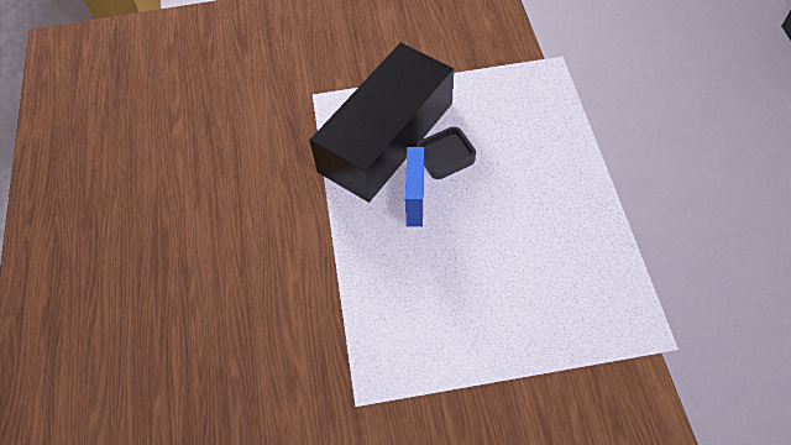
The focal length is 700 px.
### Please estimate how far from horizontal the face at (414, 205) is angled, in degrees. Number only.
89

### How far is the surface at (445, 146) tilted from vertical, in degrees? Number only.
89

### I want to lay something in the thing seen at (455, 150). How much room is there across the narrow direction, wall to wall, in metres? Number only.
0.059

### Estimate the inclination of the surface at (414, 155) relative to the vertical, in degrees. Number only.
90

